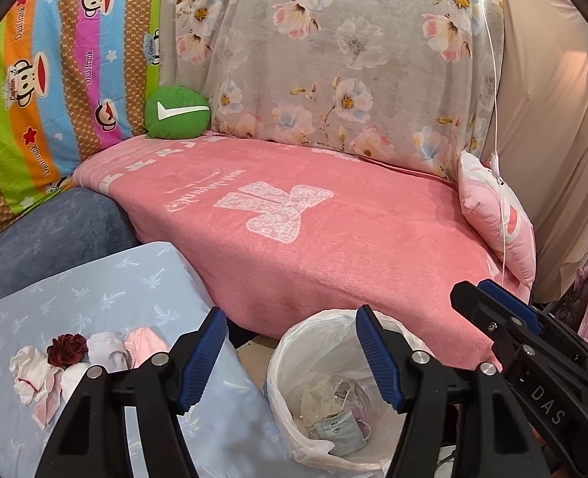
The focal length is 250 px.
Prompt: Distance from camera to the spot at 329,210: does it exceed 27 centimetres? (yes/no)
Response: Yes

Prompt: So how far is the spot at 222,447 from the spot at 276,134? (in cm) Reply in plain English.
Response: Approximately 109.7 centimetres.

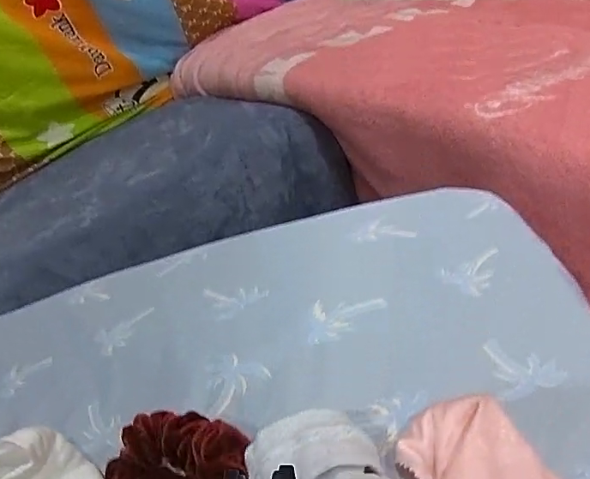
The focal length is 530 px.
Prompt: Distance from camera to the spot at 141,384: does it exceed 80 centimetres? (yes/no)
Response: No

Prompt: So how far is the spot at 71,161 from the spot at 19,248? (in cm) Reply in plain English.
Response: Approximately 31.7 centimetres.

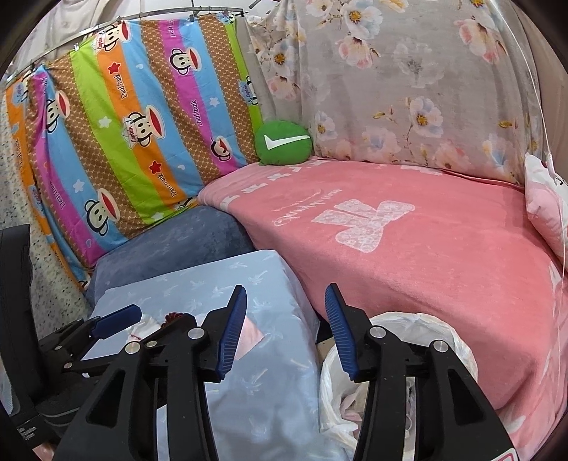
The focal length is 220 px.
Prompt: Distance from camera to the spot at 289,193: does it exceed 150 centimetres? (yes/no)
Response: No

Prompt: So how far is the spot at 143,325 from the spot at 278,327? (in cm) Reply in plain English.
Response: Approximately 29.8 centimetres.

